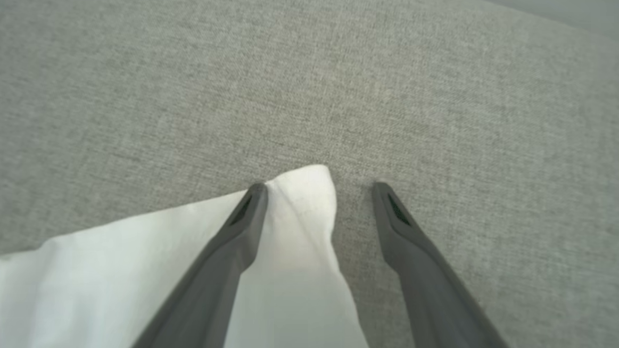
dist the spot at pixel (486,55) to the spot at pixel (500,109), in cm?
2.8 cm
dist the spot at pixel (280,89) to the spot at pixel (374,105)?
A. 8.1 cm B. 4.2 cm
B
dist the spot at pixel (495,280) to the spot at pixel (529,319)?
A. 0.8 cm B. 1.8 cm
B
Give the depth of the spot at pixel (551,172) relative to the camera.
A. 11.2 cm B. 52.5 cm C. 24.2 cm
A
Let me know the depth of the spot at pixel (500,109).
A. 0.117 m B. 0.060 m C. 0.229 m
A
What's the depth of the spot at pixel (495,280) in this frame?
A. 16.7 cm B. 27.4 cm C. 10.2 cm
C
